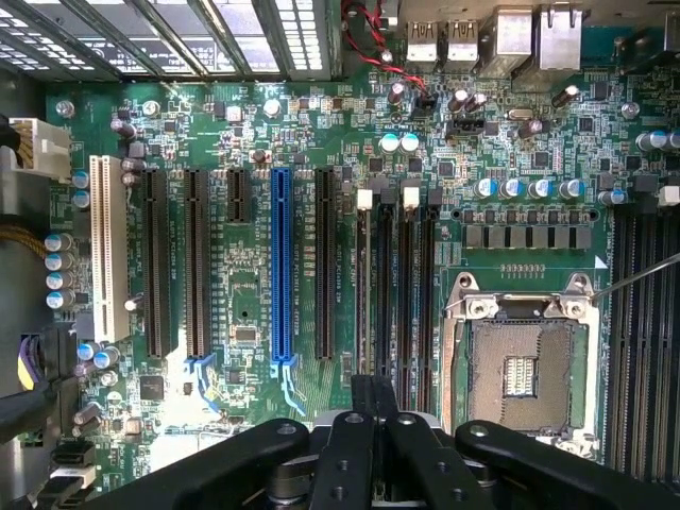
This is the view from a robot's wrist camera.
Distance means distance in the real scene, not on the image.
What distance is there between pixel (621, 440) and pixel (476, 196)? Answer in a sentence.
In the real scene, pixel (621, 440) and pixel (476, 196) are separated by 14.1 centimeters, point to point.

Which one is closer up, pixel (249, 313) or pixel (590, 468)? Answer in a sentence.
Between pixel (249, 313) and pixel (590, 468), the lens is nearest to pixel (590, 468).

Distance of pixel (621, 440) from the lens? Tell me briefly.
In camera coordinates, pixel (621, 440) has a depth of 20.5 centimeters.

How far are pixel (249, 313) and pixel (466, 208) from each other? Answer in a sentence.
The actual distance between pixel (249, 313) and pixel (466, 208) is close to 11.7 centimeters.

